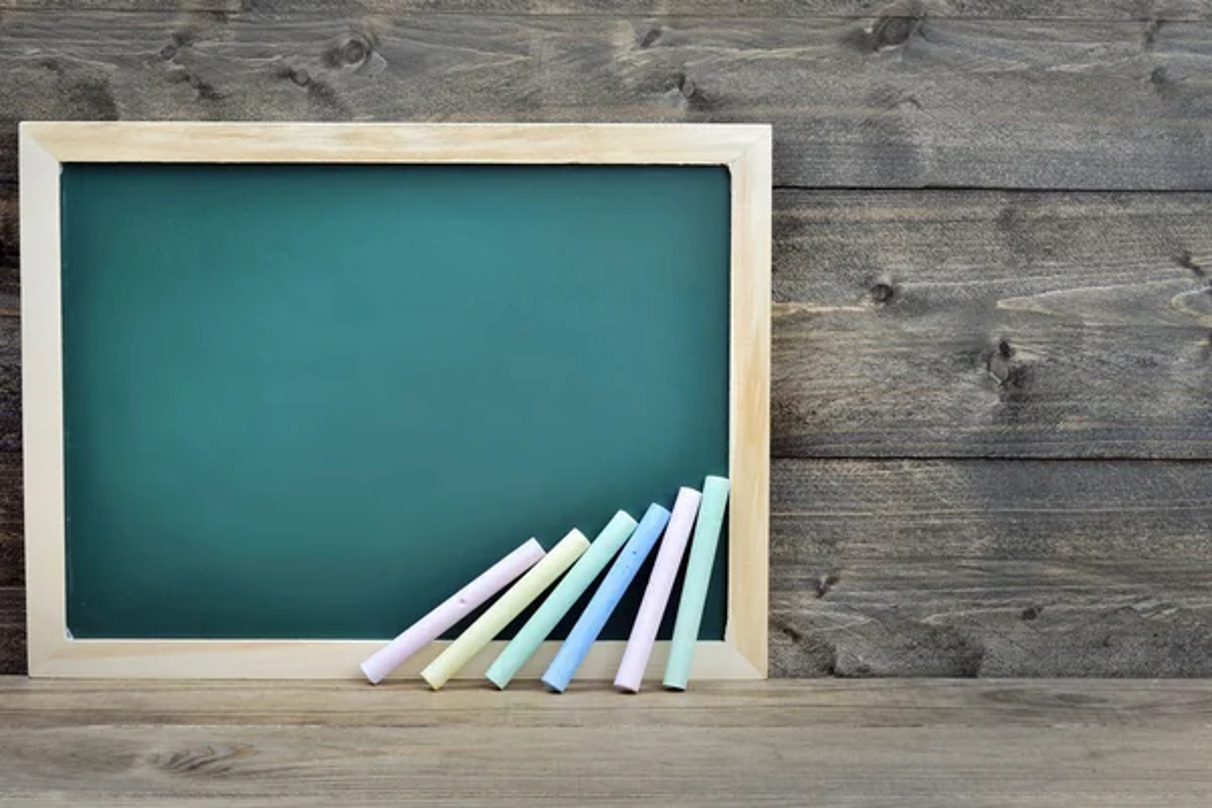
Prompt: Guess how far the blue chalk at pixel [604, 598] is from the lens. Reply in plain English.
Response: The depth at the blue chalk at pixel [604, 598] is 73.0 cm.

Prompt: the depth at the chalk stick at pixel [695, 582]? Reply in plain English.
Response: Looking through the camera, the chalk stick at pixel [695, 582] is about 73.4 cm away.

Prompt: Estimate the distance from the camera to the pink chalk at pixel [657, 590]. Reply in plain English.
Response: The pink chalk at pixel [657, 590] is at a depth of 73.1 cm.

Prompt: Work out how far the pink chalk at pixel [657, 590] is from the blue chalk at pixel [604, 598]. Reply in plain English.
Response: The distance of the pink chalk at pixel [657, 590] from the blue chalk at pixel [604, 598] is about 2.0 cm.

